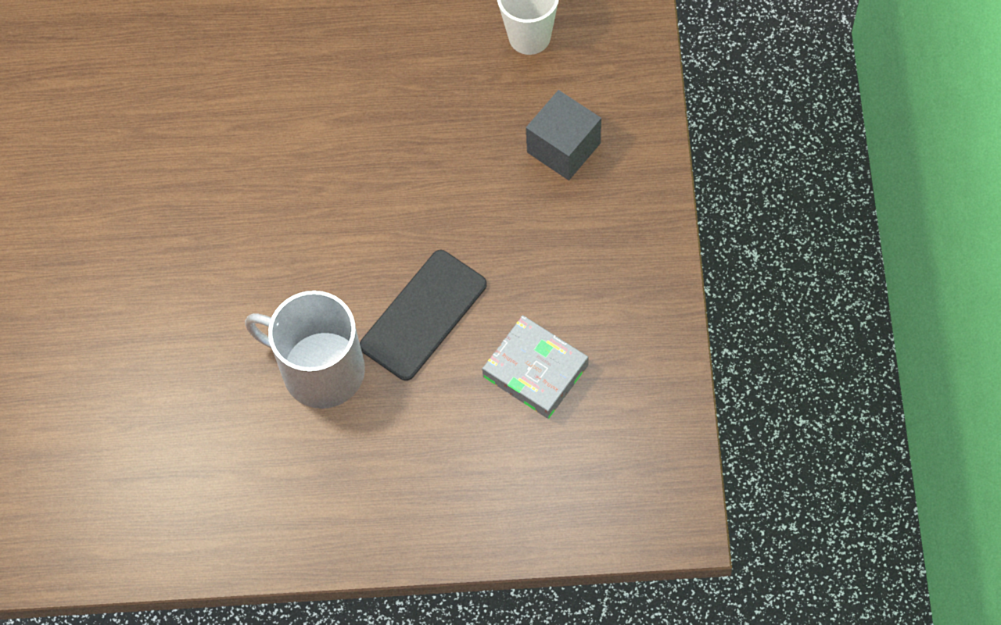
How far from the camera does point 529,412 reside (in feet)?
7.057

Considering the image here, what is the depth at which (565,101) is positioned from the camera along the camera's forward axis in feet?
7.314

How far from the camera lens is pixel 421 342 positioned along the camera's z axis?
2177 millimetres

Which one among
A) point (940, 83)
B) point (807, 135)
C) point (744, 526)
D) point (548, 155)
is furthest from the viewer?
point (807, 135)

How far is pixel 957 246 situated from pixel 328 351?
0.821m

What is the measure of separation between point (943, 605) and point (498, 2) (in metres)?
1.060

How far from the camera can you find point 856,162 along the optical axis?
312.0cm

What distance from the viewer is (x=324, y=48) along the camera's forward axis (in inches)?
91.79

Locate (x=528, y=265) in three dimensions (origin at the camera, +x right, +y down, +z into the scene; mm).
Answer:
(29, -50, 2217)

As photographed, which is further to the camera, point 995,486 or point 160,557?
point 995,486

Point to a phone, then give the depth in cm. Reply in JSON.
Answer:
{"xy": [423, 315], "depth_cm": 219.0}

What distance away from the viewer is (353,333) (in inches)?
81.79

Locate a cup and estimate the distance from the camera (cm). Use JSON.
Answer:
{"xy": [529, 23], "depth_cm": 224.1}

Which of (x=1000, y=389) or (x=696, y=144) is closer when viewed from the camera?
(x=1000, y=389)

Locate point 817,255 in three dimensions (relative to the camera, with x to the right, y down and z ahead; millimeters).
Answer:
(465, -84, 3062)

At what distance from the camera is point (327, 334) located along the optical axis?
2.189 m

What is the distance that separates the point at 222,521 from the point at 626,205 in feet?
1.789

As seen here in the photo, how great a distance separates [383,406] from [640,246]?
32.4 cm

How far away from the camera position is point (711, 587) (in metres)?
2.869
